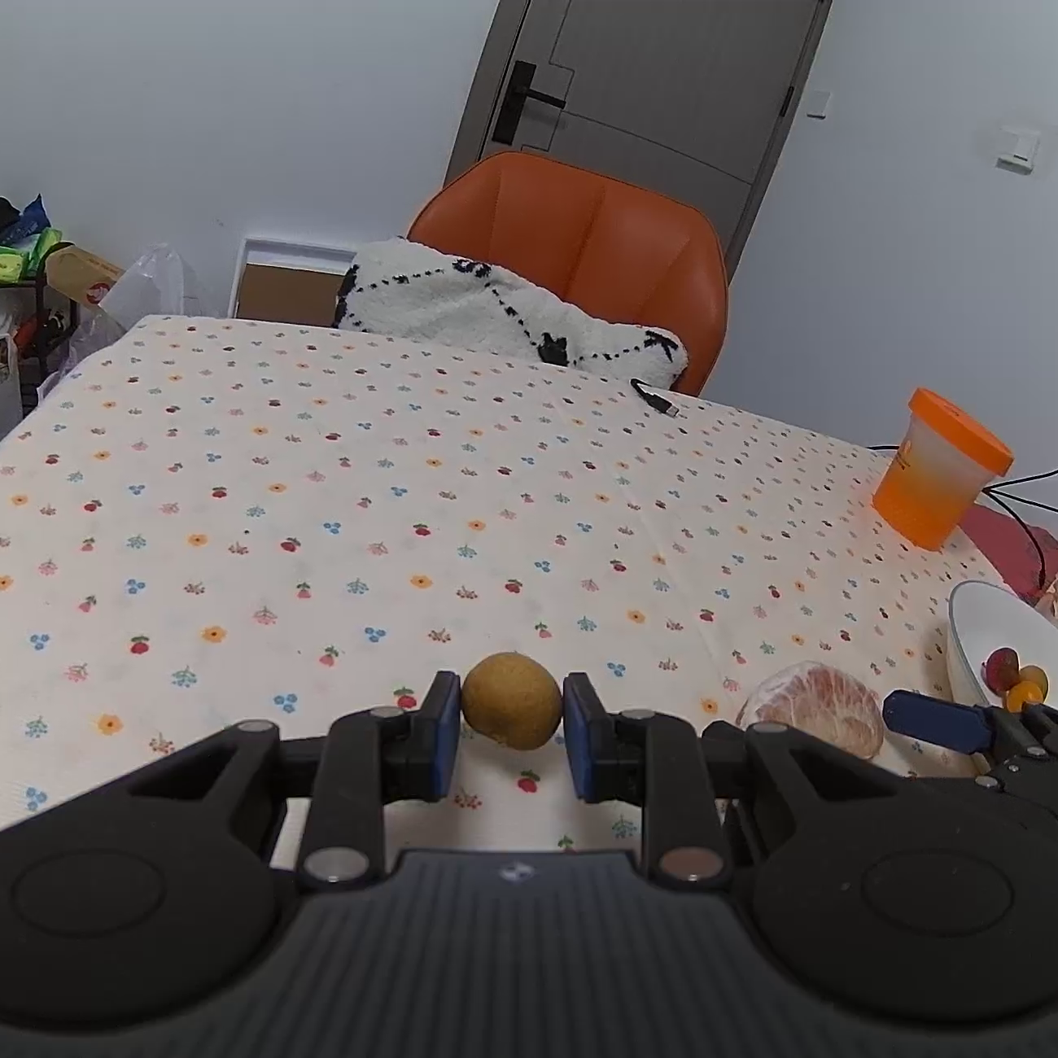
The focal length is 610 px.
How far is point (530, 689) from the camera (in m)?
0.141
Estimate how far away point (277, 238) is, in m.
1.317
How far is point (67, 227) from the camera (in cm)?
111.7
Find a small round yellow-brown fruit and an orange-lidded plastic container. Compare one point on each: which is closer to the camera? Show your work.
Small round yellow-brown fruit: at (509, 692), depth ≈ 14.0 cm
Orange-lidded plastic container: at (948, 456), depth ≈ 36.1 cm
Compare the depths: 14.0 < 36.1
Closer: small round yellow-brown fruit
